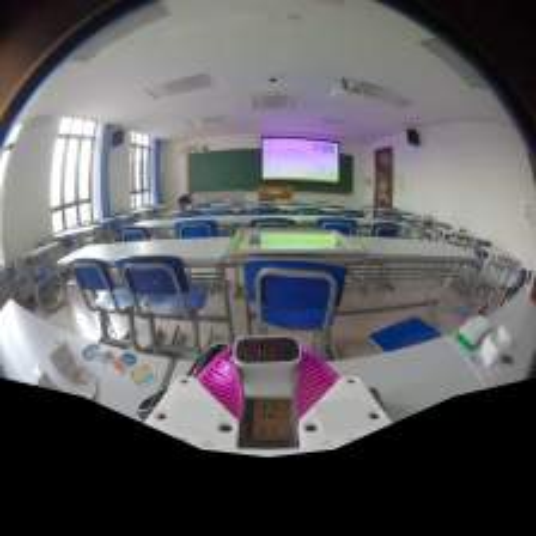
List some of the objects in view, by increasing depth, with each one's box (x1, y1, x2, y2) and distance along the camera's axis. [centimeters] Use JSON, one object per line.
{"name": "blue chair", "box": [244, 258, 347, 359], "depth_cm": 80.4}
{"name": "blue chair", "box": [69, 258, 134, 347], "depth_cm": 84.2}
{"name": "blue chair", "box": [368, 316, 443, 352], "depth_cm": 84.7}
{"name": "blue chair", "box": [117, 256, 208, 354], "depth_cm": 87.8}
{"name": "blue chair", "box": [120, 227, 151, 242], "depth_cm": 158.6}
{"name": "blue chair", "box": [371, 223, 400, 237], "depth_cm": 174.1}
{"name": "blue chair", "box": [316, 218, 357, 234], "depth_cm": 174.3}
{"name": "black speaker", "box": [112, 129, 124, 146], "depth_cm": 333.5}
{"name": "black speaker", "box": [407, 129, 419, 146], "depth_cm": 336.0}
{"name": "brown door", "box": [373, 148, 392, 208], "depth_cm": 509.4}
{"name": "wooden podium", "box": [256, 187, 294, 201], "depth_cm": 526.2}
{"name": "projector screen", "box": [263, 136, 340, 182], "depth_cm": 607.9}
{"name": "green chalkboard", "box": [189, 148, 354, 194], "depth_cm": 608.2}

